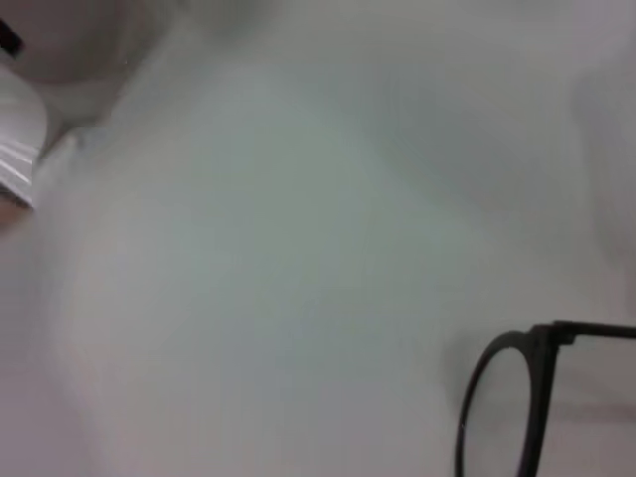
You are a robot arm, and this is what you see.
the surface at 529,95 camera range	22.6 cm
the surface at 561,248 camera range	22.7 cm
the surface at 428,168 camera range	22.3 cm
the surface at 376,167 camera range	22.3 cm
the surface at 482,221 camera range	22.3 cm
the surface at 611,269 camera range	22.9 cm
